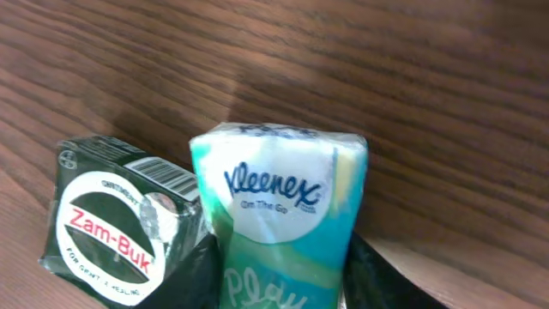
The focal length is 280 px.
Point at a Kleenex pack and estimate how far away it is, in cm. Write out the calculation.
Pixel: (279, 197)
Edge pixels: (205, 215), (356, 215)
Size in pixels = 356 - 205 = 151 px
Physical size ≈ 4.4 cm
Distance = focal length × physical size / size in pixels = 280 × 4.4 / 151 = 8.2 cm
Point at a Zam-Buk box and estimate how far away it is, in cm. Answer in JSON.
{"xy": [116, 224], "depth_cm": 10.7}
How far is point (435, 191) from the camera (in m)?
0.090
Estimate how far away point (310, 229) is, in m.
0.075
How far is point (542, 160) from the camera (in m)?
0.080
